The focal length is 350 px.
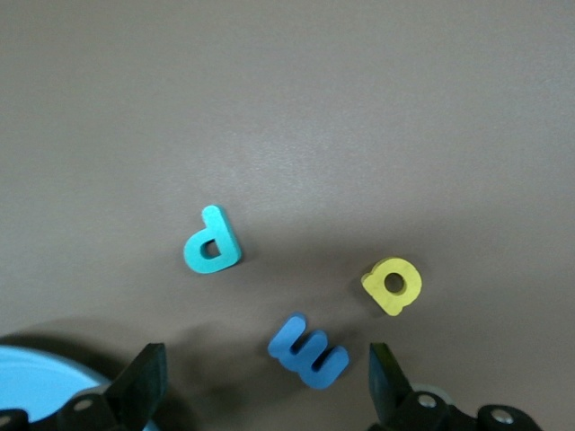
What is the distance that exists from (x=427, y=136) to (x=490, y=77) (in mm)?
43

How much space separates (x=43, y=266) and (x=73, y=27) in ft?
0.411

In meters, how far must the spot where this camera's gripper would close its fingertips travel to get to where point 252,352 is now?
0.020

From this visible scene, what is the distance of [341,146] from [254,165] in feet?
0.148

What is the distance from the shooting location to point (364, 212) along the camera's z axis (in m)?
0.176

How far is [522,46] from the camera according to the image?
0.171m

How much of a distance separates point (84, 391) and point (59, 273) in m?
0.061

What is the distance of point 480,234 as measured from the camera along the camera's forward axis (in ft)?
0.572

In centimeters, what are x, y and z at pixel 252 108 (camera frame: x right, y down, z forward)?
(-1.9, -5.6, 17.6)

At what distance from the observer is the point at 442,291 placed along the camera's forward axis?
0.176 meters

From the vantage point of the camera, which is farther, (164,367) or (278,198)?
(278,198)

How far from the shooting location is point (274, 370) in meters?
0.180

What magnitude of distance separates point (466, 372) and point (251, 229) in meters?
0.132

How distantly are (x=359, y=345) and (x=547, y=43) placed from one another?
0.177m

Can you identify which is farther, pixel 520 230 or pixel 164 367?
pixel 520 230

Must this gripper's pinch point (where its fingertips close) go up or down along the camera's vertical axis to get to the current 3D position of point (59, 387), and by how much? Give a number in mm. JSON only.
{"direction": "down", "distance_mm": 22}

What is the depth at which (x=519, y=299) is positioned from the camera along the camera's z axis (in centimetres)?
17.5

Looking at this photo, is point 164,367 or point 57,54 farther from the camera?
point 57,54

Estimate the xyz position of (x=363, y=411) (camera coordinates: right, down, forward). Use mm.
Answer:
(38, 99, 179)

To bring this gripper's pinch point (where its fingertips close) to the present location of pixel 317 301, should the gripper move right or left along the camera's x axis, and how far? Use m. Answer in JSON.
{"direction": "right", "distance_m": 0.024}

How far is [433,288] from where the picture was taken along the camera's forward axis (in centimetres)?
17.6

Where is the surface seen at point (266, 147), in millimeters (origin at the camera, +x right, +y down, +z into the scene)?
(-12, -36, 177)

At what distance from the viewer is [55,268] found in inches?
7.16

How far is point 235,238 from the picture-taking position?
17.6cm

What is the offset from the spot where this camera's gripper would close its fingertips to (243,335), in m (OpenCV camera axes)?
(-0.014, -0.002, 0.016)
